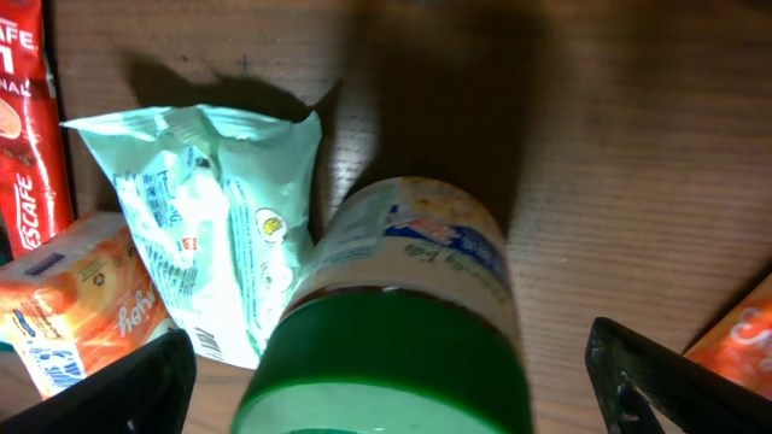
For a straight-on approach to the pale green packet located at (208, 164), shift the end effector 56 mm left and 34 mm up.
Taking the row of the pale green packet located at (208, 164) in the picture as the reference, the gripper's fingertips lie below it.
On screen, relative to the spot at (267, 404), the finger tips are higher.
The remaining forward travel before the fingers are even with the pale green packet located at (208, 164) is 48 mm.
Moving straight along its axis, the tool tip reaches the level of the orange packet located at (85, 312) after 39 mm.
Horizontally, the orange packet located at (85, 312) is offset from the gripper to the left.
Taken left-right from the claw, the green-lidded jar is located 2 mm right.
